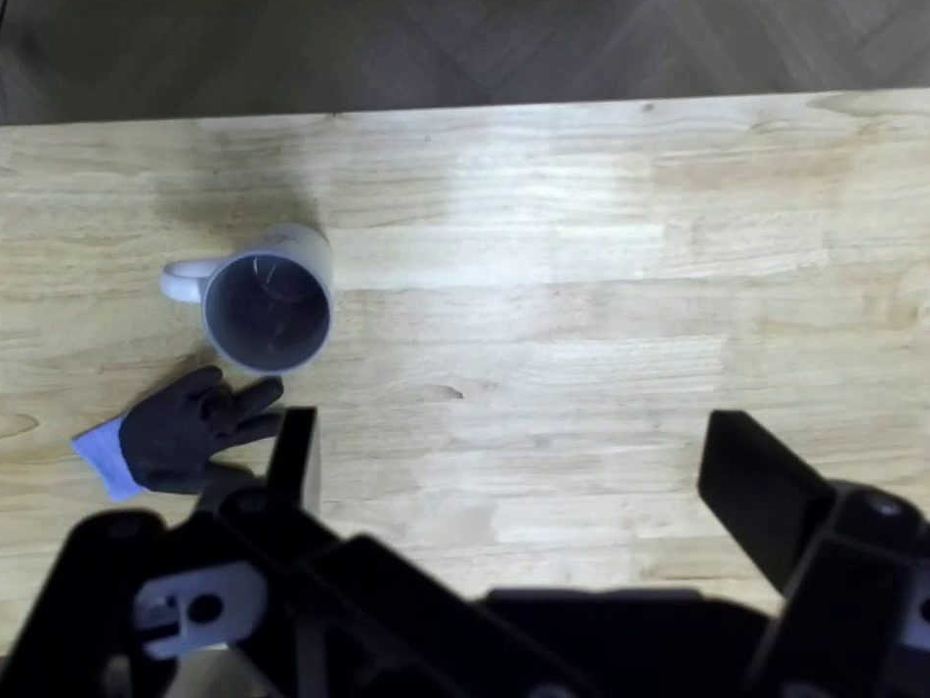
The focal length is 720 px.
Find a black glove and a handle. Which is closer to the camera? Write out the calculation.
Black glove: pixel (201, 417), depth ≈ 60.4 cm
Handle: pixel (184, 276), depth ≈ 47.5 cm
Comparison: 47.5 < 60.4
Closer to the camera: handle
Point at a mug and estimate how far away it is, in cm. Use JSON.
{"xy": [257, 288], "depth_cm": 56.4}
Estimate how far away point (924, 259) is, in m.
0.570
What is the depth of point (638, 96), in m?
1.174
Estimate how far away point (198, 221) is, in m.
0.561
